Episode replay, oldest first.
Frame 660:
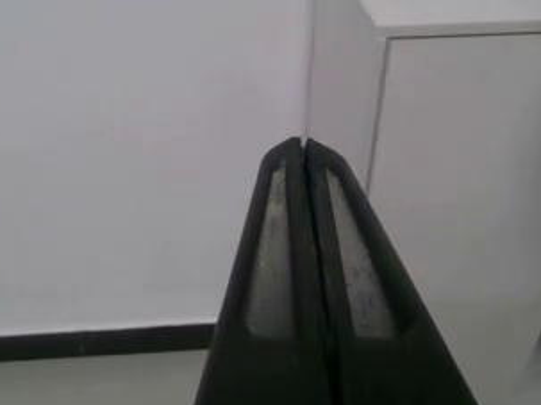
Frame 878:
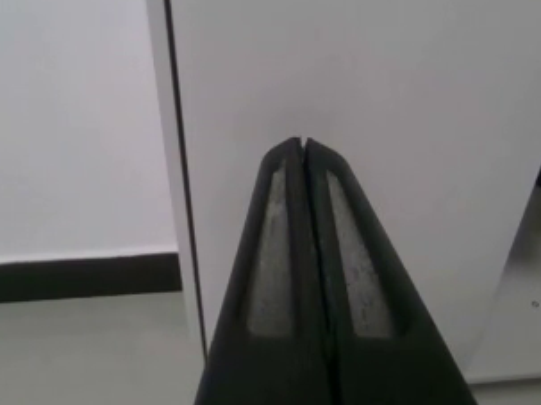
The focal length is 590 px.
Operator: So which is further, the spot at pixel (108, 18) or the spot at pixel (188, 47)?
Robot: the spot at pixel (108, 18)
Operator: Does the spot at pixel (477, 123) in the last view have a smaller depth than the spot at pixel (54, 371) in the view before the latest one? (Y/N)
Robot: Y
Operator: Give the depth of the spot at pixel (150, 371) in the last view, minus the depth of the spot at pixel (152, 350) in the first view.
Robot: -373 millimetres
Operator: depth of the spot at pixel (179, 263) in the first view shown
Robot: roughly 1008 millimetres
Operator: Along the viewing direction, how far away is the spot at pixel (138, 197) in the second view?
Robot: roughly 746 millimetres
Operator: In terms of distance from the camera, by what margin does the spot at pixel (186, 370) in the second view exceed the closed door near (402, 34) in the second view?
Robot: roughly 430 millimetres
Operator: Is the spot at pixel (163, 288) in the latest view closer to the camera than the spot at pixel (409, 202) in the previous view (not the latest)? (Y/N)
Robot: N
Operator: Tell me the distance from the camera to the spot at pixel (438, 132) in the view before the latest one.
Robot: roughly 514 millimetres
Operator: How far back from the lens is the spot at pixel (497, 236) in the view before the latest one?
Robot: roughly 620 millimetres
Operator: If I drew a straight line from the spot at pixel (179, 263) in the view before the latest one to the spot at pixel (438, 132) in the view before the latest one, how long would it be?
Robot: roughly 601 millimetres
